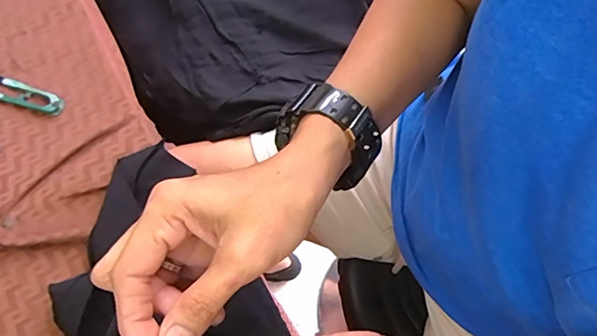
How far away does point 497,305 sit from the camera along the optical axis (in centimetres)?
36.5

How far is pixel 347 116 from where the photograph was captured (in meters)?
0.276

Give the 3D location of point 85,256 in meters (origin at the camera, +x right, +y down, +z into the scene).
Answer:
(-0.183, 0.078, 0.406)

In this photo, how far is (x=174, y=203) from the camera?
0.228 m

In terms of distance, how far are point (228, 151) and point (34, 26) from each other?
0.234 m

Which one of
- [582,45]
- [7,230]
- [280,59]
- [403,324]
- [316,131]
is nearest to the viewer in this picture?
[582,45]

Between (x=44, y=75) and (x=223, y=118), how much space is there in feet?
0.606

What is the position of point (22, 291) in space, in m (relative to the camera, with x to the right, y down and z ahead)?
(-0.233, 0.106, 0.400)

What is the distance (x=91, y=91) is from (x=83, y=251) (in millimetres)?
165

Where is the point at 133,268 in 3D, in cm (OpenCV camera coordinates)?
(-7.9, 4.9, 22.3)

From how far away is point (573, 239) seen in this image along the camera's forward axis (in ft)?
0.781

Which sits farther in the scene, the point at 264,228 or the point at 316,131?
the point at 316,131

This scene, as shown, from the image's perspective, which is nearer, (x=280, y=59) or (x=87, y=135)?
(x=87, y=135)

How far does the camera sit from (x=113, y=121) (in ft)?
1.505

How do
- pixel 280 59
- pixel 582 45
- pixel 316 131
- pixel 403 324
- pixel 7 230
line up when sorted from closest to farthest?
pixel 582 45 < pixel 316 131 < pixel 7 230 < pixel 403 324 < pixel 280 59

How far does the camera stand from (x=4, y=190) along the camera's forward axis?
1.438ft

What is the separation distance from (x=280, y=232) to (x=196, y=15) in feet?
1.530

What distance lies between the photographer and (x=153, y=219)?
227 millimetres

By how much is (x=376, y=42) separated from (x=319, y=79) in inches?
10.73

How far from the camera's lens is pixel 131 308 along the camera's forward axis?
220 millimetres

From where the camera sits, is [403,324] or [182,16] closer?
[403,324]

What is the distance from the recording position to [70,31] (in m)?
0.509

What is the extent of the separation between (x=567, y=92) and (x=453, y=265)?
210 millimetres
